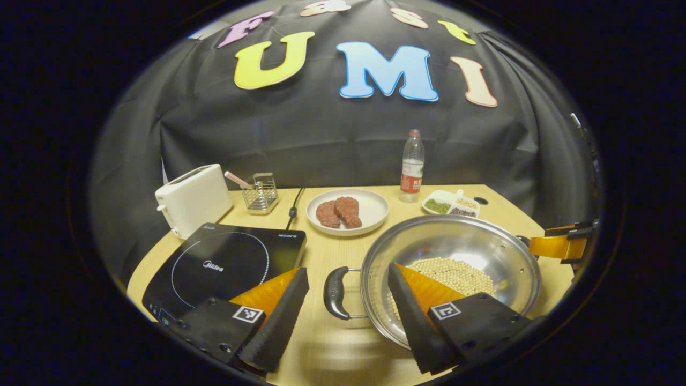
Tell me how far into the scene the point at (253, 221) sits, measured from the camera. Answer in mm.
447 mm

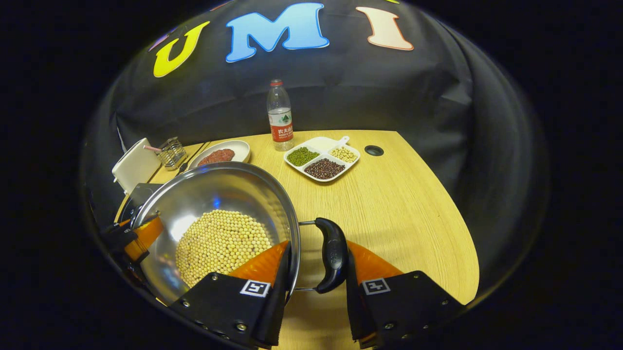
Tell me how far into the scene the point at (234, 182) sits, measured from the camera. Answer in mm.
214 mm

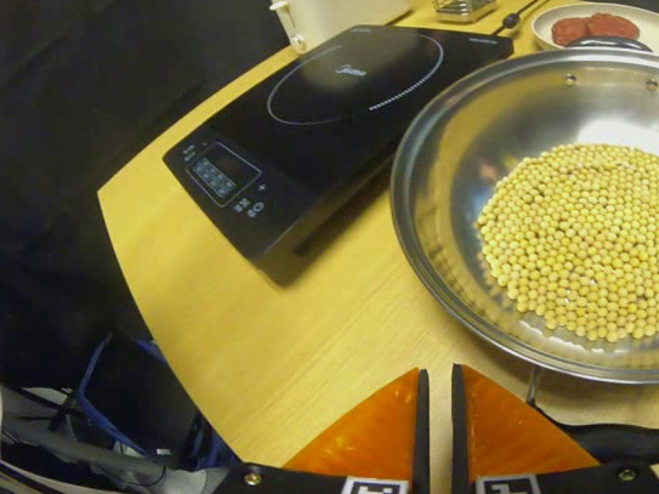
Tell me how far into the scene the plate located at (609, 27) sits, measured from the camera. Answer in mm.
317 mm

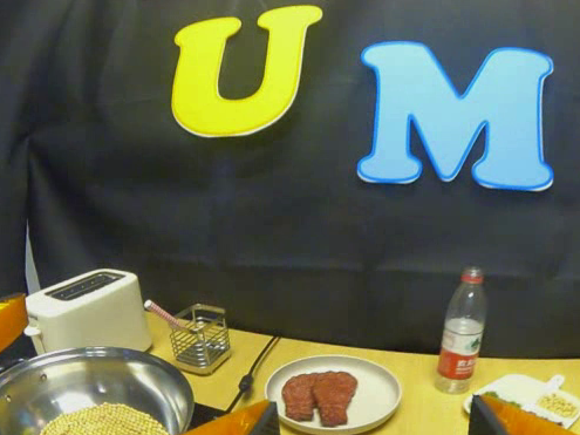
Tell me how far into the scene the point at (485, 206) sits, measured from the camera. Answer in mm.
589 mm

